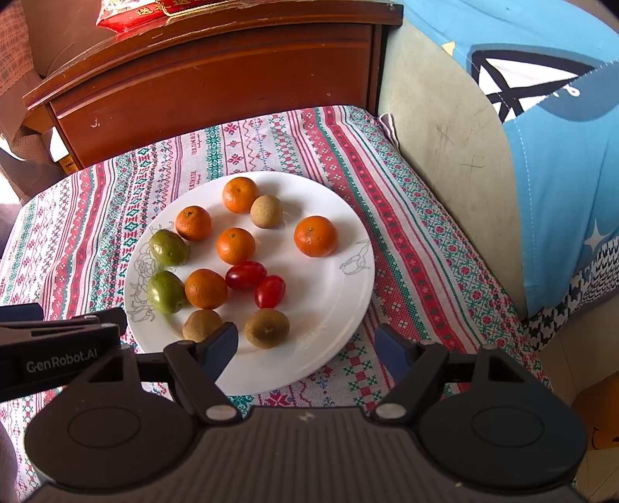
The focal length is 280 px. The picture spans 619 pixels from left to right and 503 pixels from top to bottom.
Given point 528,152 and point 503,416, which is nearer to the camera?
point 503,416

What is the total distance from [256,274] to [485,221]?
191 mm

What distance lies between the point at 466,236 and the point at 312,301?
15.6 centimetres

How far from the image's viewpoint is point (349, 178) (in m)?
0.284

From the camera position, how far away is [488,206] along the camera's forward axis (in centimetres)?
19.9

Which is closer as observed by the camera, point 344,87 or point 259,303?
point 259,303

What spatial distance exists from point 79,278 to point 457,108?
0.395m

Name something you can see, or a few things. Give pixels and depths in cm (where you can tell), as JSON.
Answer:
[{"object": "white plate", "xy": [328, 309], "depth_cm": 20.0}, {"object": "blue fabric", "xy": [561, 174]}]

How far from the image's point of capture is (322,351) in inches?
7.00

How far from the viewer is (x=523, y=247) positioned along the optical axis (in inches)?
6.44

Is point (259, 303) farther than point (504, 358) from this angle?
Yes

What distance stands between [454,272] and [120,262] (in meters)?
0.300

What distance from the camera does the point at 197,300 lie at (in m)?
0.189

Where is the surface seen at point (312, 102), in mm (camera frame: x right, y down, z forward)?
(8, -206, 339)

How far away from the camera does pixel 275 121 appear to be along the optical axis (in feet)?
1.095

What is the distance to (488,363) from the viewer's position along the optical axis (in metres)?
0.070

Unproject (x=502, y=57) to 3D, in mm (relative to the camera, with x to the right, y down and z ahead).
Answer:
(139, -142, 128)

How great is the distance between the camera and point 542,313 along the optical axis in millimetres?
213
